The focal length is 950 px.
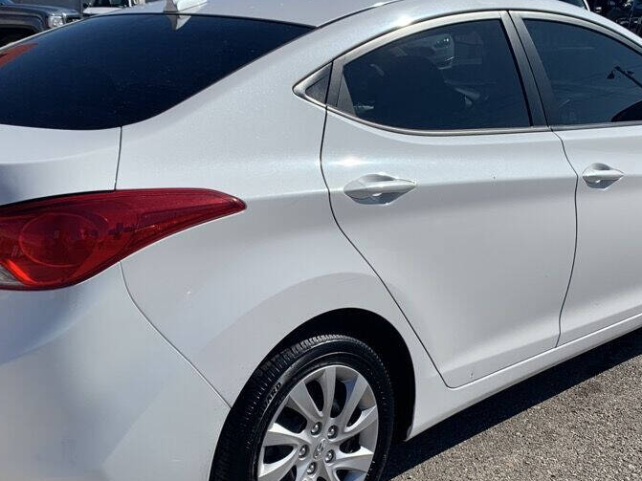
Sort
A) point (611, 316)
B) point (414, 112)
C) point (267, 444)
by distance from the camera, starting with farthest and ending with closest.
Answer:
point (611, 316) → point (414, 112) → point (267, 444)

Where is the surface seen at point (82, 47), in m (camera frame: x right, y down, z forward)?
(-0.82, -0.66, 3.26)

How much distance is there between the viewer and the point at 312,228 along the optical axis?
264 cm

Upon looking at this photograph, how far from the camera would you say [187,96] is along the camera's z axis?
8.69ft

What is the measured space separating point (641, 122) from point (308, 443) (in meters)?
2.19

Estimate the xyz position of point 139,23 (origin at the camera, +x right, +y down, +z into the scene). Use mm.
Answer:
(-649, -770, 3406)

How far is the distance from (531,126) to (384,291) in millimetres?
1051

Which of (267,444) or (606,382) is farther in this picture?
(606,382)

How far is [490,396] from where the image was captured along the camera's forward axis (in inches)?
148

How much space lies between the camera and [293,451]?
2.72m

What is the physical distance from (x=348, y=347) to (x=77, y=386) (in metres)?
0.88

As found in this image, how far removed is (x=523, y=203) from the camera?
11.0ft

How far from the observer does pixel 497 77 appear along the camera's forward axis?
3.51 m

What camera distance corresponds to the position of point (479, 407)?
13.2ft

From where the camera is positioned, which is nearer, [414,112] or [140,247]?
[140,247]

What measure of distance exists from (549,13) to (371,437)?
186cm

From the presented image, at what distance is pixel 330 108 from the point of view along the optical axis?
283 cm

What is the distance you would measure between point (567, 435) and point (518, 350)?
0.55 metres

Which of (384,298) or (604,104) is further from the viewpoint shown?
(604,104)

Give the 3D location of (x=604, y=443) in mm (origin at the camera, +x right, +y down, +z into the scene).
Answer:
(1109, 798, 3726)

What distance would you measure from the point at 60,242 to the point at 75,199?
11 centimetres

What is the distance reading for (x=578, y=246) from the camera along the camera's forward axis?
363 cm

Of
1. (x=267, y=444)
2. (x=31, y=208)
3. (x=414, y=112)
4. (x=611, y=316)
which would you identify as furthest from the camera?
(x=611, y=316)
